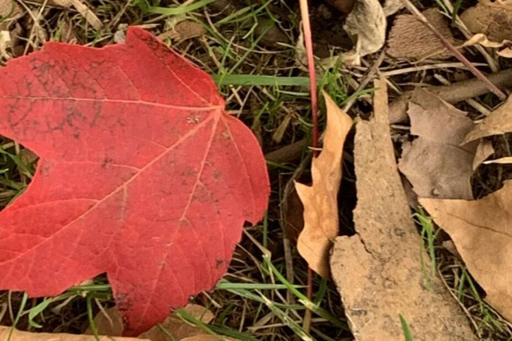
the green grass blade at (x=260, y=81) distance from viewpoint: 34.6 cm
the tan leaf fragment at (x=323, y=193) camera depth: 33.2 cm
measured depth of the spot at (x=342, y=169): 34.5 cm
